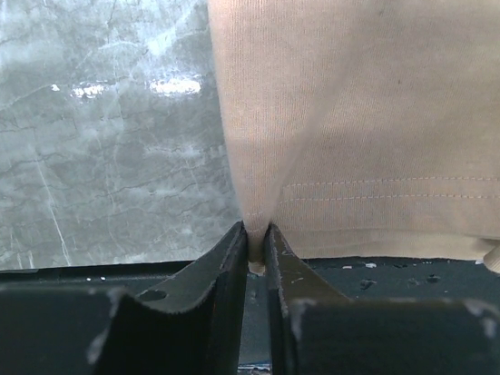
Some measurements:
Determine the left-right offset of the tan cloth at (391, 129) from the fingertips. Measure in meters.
Right by 0.051 meters.
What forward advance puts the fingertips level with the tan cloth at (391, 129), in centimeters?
2.1 centimeters.
